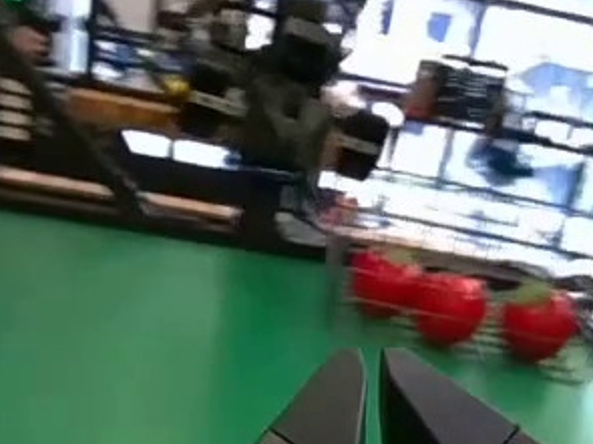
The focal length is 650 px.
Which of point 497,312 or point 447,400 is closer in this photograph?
point 447,400

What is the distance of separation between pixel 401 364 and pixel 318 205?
71.5 cm

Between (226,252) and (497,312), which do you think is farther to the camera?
(226,252)

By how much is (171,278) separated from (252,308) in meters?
0.09

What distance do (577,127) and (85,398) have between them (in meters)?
4.23

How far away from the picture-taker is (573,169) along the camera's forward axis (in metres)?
4.14

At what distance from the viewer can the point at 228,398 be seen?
449 mm

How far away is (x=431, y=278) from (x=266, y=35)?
0.27 meters

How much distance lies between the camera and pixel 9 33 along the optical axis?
2.309 ft

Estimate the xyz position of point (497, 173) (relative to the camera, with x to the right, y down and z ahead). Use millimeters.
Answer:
(1292, -305, 4173)

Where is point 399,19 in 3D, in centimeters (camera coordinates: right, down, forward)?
(63.9, -124.5, 412.0)

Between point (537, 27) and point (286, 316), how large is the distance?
396.0 centimetres

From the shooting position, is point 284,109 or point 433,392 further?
point 284,109

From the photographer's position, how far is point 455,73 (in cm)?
400.9

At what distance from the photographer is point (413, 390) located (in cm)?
8.5

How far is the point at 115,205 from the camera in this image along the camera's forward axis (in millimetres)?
775

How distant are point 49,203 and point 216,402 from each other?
41.2 centimetres

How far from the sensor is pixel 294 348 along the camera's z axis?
1.769 ft

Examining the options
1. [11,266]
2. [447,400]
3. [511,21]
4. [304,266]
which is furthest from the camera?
[511,21]

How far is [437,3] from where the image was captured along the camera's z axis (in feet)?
13.34

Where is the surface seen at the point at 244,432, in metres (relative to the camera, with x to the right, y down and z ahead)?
(-0.033, 0.136, 0.412)

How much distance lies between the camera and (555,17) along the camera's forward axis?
402.3cm

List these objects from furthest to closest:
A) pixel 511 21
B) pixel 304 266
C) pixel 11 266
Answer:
1. pixel 511 21
2. pixel 304 266
3. pixel 11 266
